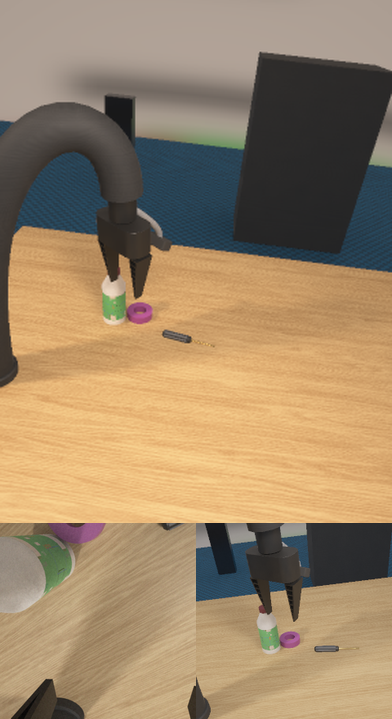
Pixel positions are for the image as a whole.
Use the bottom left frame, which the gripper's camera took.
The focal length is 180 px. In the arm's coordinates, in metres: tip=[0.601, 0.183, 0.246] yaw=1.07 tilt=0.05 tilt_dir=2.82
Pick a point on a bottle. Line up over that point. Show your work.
Bottle: pixel (28, 569)
Where the gripper would land: (128, 596)
Error right in the image ≈ -0.072 m
Error up in the image ≈ 0.052 m
Image right, in the arm's axes = (cos(yaw), sin(yaw)) = (cos(1.07), sin(1.07)) = (0.480, 0.877)
Image up, in the arm's axes = (-sin(yaw), cos(yaw)) = (-0.877, 0.480)
Move = error right × image right + error up × image up = -0.072 × (0.480, 0.877) + 0.052 × (-0.877, 0.480) = (-0.080, -0.038) m
New position = tip + move = (0.601, 0.183) + (-0.080, -0.038) = (0.521, 0.145) m
Length of the move = √((-0.080)² + (-0.038)²) = 0.089 m
Lined up before the move (within 0.02 m)? 0.089 ≥ 0.02, so no
